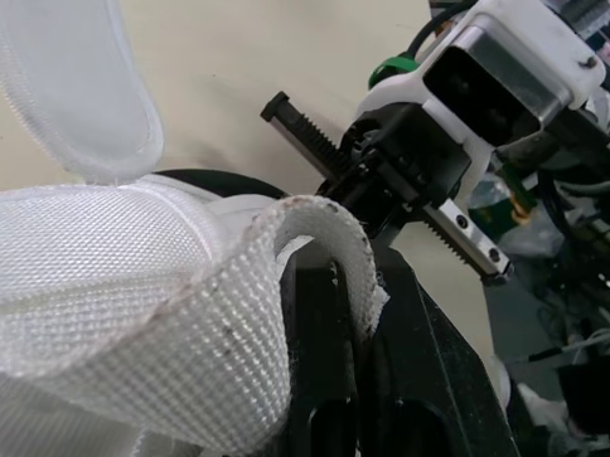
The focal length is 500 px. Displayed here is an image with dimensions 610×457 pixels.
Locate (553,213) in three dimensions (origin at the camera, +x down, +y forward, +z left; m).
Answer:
(-0.010, 0.334, -0.167)

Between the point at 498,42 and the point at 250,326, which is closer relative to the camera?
the point at 250,326

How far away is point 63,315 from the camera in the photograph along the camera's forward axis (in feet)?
0.201

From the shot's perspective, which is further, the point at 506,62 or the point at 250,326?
the point at 506,62

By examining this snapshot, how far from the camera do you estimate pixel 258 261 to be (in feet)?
0.206

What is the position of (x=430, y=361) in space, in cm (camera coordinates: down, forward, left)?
(1.6, 6.2, -1.5)

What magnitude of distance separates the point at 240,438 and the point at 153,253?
0.030 m

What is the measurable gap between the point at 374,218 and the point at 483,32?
75mm

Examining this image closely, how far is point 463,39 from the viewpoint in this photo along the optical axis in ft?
0.497

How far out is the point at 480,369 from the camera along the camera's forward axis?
0.065 metres

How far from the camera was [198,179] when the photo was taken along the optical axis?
0.181 meters

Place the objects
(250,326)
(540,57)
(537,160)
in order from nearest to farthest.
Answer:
(250,326)
(540,57)
(537,160)

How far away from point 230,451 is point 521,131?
0.476 feet

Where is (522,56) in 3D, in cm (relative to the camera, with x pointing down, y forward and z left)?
(-5.2, 14.9, -6.6)

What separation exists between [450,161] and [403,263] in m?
0.121

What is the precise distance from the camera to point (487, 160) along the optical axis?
0.191 meters

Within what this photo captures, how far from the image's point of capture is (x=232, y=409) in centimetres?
5.5

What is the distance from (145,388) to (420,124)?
156 mm

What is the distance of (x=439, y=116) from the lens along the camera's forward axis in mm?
184

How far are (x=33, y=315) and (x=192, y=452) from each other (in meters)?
0.026

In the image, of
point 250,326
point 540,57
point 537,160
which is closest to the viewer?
point 250,326

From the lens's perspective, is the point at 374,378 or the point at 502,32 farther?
the point at 502,32

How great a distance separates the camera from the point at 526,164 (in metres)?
0.307
